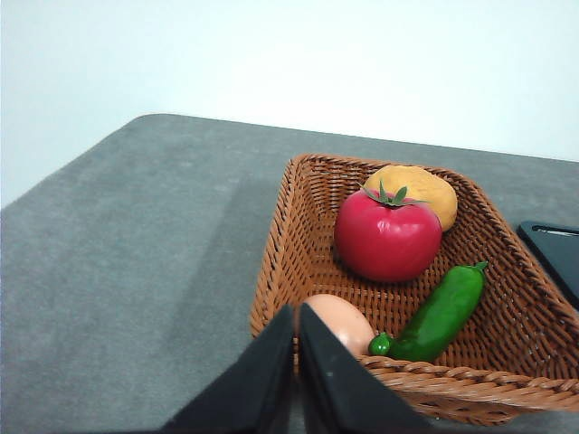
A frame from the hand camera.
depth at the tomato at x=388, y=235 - 309 mm
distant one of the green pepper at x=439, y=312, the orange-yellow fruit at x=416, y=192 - The orange-yellow fruit
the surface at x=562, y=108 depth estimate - 710 mm
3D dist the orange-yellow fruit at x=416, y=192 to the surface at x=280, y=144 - 335 mm
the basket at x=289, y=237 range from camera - 315 mm
